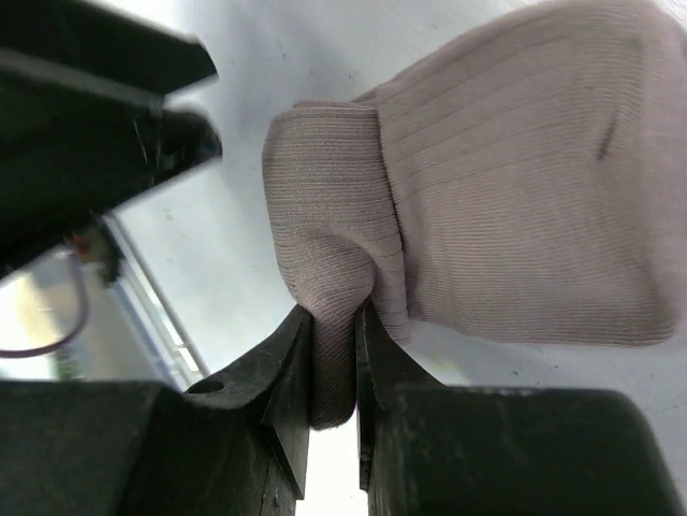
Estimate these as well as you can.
Query: Using depth, how far is pixel (487, 238) from pixel (602, 140) in mm? No need to be exact.
Result: 36
Query: Between pixel (546, 315) and pixel (602, 140), which is nearer the lens?
Result: pixel (602, 140)
Query: Does pixel (262, 483) lie beyond 110 millimetres of the camera?
Result: Nope
Query: Please verify whether the lens is less than 78 millimetres from pixel (368, 60).
Result: Nope
Query: What distance is pixel (501, 439) from the camera at in mm? No need to be exact.
Result: 31
Query: So how far away from us is pixel (486, 303) in this picture in mm? No need to be exact.
Result: 123
Query: Give me the range from the camera to pixel (487, 238). Use mm. No need to be exact.
Result: 116
